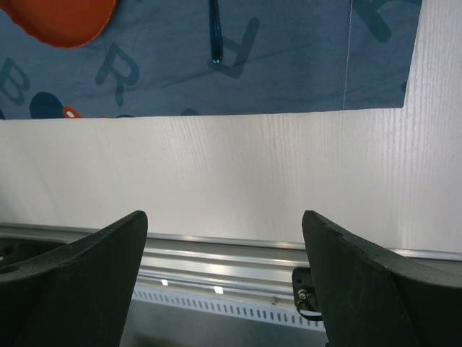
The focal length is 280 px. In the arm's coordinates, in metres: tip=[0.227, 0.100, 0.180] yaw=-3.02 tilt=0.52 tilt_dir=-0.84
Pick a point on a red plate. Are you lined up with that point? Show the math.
Red plate: at (60, 23)
Spot straight below the gripper: (277, 127)
Error right in the image ≈ -0.247 m
Error up in the image ≈ 0.099 m
Image right, in the arm's axes = (cos(yaw), sin(yaw)) = (cos(-3.02), sin(-3.02)) = (-0.993, -0.121)
Image up, in the arm's axes = (-sin(yaw), cos(yaw)) = (0.121, -0.993)
Move = error right * image right + error up * image up = -0.247 * (-0.993, -0.121) + 0.099 * (0.121, -0.993) = (0.257, -0.068) m
Target = tip + move = (0.227, 0.100) + (0.257, -0.068) = (0.484, 0.032) m
Distance to move = sqrt(0.257^2 + (-0.068)^2) = 0.266 m
Lined up (within 0.02 m)? 0.266 >= 0.02, so no
